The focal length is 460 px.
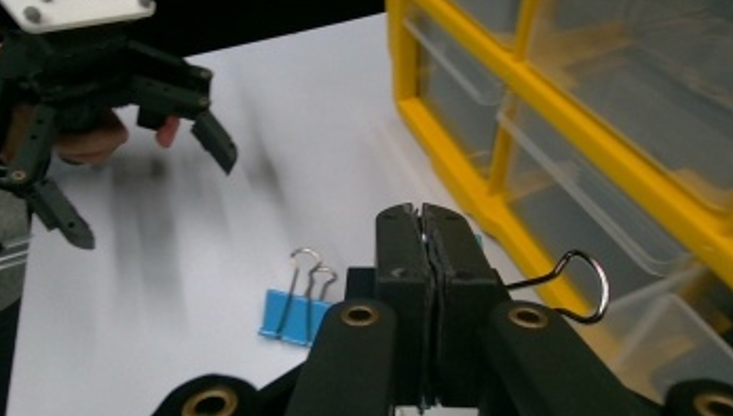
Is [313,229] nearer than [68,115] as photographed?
No

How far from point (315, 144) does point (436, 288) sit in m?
0.31

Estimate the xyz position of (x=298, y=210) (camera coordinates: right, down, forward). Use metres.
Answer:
(-0.049, 0.001, 0.334)

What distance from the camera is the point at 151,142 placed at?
397 mm

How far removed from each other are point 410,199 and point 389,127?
0.283 feet

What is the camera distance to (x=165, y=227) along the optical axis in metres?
0.33

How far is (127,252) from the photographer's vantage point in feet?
1.04

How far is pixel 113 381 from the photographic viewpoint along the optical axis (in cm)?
25.5

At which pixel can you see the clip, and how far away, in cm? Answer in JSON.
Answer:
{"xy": [584, 281], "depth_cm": 23.9}

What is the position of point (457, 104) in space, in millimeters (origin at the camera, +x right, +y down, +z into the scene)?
(62, -71, 313)

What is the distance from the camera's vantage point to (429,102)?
0.36 m

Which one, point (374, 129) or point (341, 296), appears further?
point (374, 129)

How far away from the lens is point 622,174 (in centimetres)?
17.9

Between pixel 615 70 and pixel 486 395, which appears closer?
pixel 486 395

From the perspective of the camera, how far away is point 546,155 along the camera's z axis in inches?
8.48

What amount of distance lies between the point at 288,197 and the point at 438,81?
13.9 centimetres

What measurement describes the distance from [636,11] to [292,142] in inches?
10.89

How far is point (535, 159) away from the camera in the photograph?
0.24 meters
